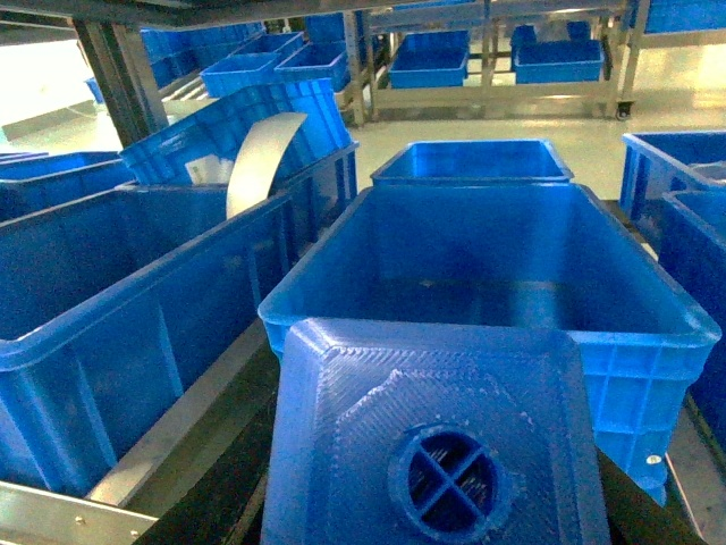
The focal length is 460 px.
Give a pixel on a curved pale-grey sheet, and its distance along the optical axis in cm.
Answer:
(263, 159), 71.2 cm

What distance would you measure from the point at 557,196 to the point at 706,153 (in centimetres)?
54.4

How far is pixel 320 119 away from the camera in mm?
1000

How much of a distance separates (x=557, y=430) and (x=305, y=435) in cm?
3.4

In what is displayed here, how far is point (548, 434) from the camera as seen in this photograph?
0.062 m

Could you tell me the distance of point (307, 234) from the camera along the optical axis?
0.881m

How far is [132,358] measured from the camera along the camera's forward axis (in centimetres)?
43.9

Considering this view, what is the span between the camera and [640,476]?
0.352 m

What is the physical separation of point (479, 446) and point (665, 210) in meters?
0.642

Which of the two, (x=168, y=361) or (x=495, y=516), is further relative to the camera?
(x=168, y=361)

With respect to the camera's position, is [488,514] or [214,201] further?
[214,201]

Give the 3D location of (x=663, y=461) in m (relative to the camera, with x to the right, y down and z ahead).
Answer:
(0.221, 0.136, 0.345)

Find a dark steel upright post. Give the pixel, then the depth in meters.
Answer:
(115, 74), 1.006 meters

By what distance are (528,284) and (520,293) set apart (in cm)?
3.0

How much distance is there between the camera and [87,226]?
769 millimetres

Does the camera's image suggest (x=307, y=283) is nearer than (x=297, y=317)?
No

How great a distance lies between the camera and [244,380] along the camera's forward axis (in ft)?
1.800

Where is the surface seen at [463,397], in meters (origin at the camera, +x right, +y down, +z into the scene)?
(0.013, 0.016, 0.063)

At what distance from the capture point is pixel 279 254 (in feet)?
2.436
